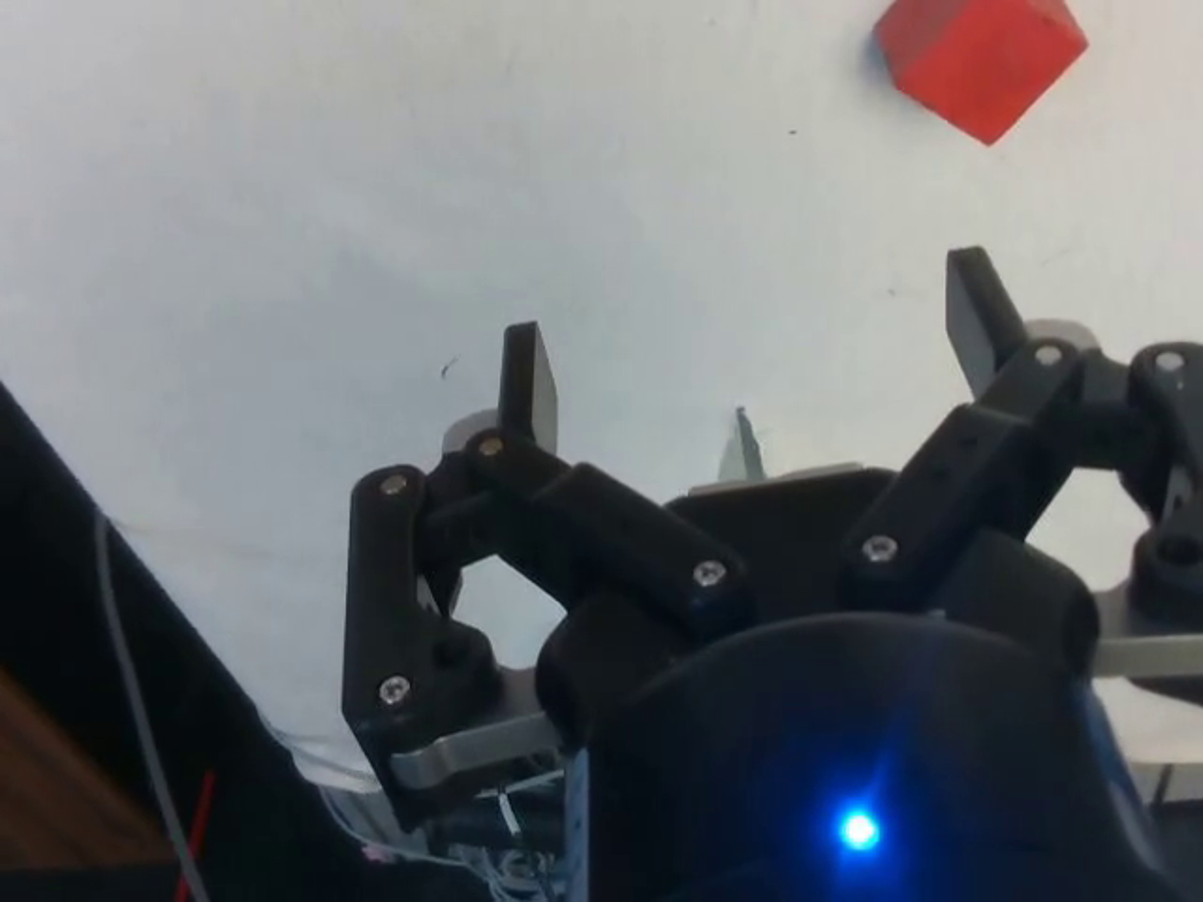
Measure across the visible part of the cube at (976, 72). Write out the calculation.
Physical span ≈ 6.0 cm
Edges: (890, 72), (1062, 72)
Span in the image = 1062 − 890 = 172 px
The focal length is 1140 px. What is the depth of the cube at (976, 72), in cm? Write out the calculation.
Depth = focal length × physical span / span in the image = 1140 × 6.0 / 172 = 39.8 cm
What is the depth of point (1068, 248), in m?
0.53
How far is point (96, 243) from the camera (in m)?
0.54
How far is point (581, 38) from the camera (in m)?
0.46
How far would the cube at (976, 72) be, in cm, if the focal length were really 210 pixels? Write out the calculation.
Depth = focal length × physical span / span in the image = 210 × 6.0 / 172 = 7.3 cm
